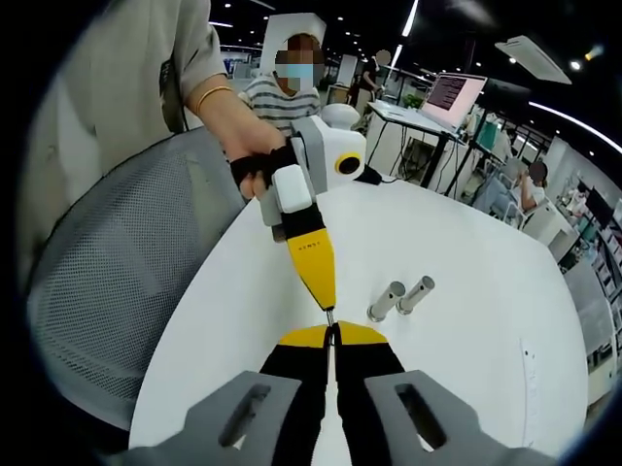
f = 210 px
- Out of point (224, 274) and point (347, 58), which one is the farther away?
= point (347, 58)
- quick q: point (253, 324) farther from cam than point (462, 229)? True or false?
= false
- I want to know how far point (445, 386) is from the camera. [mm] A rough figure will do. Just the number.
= 171
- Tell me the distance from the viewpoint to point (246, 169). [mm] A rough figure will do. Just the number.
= 189
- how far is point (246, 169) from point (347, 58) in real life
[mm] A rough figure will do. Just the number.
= 5848
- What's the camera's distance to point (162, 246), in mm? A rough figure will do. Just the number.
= 212
